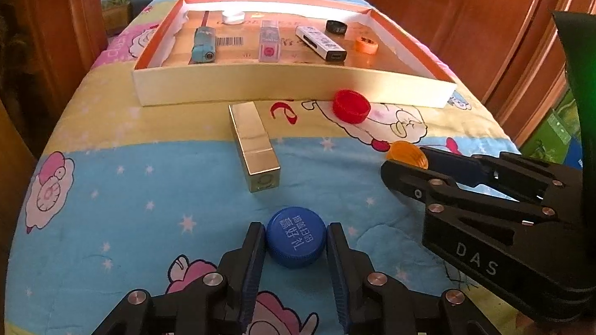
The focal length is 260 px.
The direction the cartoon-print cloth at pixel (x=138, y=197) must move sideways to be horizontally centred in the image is right.
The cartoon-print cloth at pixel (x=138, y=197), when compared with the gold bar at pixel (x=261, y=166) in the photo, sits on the left.
